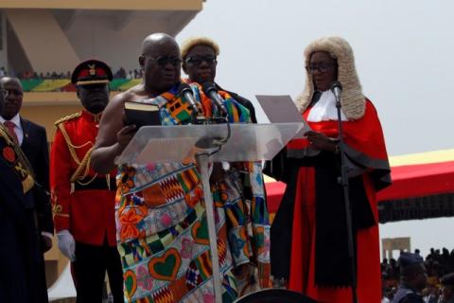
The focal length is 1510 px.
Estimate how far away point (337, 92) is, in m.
9.835
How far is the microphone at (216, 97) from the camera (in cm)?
811.3
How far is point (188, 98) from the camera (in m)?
7.936
